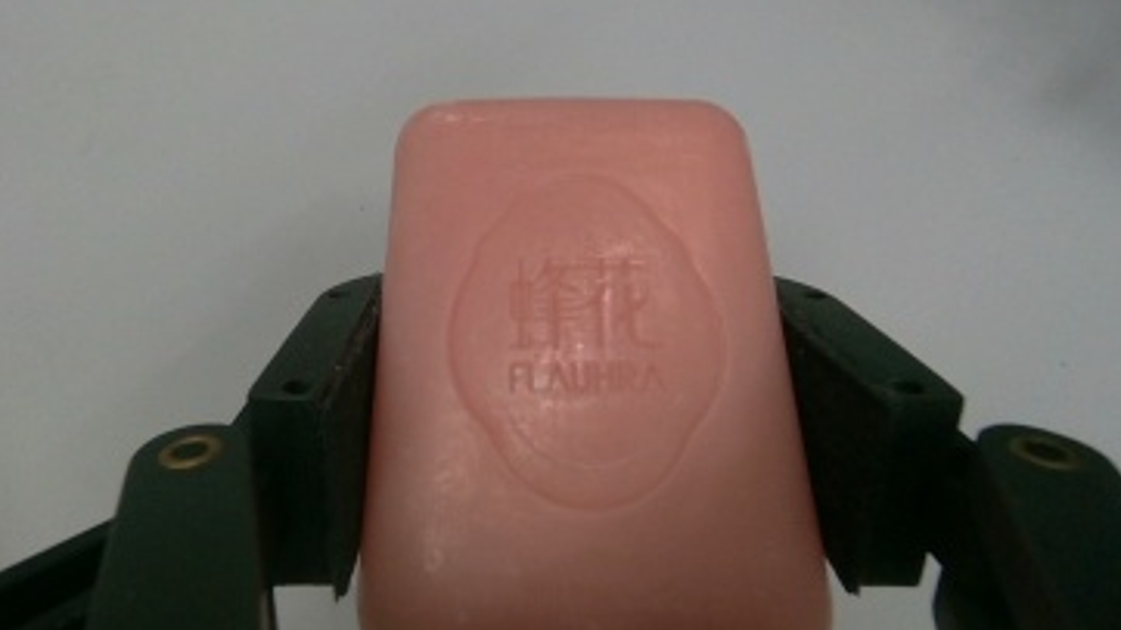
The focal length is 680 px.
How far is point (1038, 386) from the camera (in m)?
0.151
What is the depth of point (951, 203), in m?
0.174
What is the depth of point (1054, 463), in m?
0.061
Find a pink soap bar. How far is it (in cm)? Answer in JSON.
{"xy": [591, 522], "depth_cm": 6.6}
